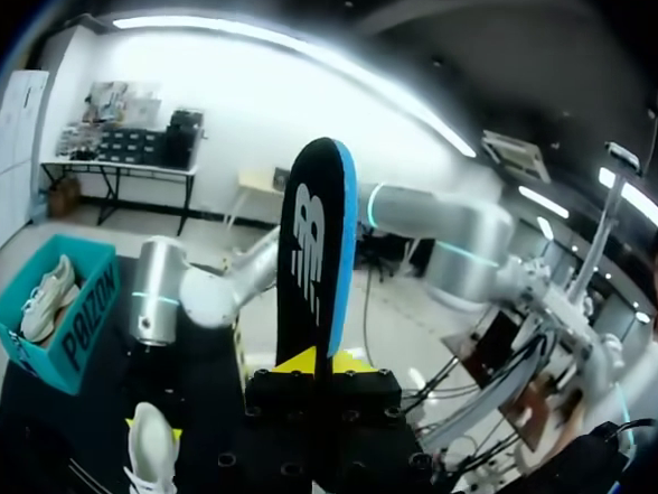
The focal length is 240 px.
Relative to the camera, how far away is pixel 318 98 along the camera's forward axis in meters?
2.595

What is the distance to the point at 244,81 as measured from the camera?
2164 mm

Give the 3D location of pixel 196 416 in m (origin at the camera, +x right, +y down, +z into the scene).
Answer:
(-0.278, 0.349, 0.340)

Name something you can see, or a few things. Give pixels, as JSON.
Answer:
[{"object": "blue foam insole", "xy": [315, 252]}]

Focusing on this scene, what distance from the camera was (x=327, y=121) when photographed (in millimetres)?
2797

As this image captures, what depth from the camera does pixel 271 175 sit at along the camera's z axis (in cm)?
287.3

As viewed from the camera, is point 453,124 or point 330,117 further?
point 453,124

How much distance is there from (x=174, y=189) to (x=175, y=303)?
2877 millimetres

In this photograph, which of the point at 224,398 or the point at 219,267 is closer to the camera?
the point at 224,398

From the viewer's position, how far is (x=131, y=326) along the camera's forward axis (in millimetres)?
284

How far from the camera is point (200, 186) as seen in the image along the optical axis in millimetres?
2589

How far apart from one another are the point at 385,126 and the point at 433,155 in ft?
3.622

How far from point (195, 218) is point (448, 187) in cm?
433.6

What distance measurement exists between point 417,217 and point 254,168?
9.091ft

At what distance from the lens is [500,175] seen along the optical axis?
148.74 inches

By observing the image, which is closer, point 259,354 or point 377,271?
point 259,354

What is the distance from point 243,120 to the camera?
94.73 inches

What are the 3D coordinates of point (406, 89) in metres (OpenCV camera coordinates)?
(1.059, -2.174, 2.584)
